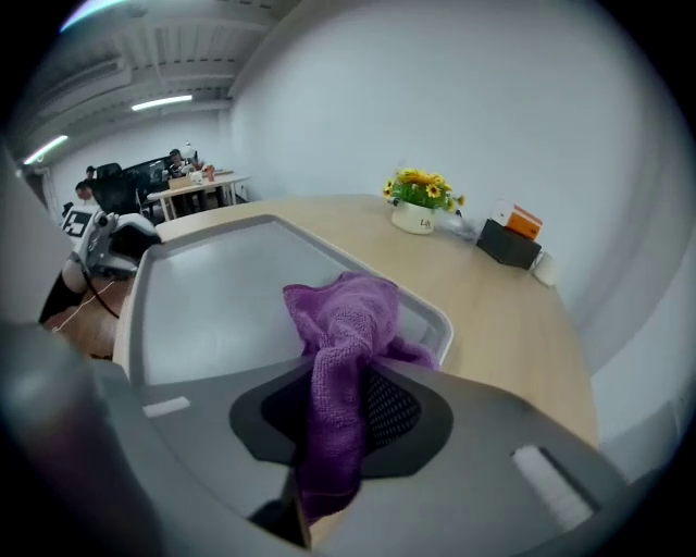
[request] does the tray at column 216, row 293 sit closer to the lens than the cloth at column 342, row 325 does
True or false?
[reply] false
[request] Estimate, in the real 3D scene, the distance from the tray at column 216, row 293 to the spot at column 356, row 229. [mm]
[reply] 318mm
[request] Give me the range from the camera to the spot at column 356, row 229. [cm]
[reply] 39.1cm
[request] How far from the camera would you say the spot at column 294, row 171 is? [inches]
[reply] 54.8in
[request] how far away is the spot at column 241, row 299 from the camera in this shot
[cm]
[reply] 15.8cm
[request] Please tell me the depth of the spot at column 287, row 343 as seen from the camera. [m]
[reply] 0.130m
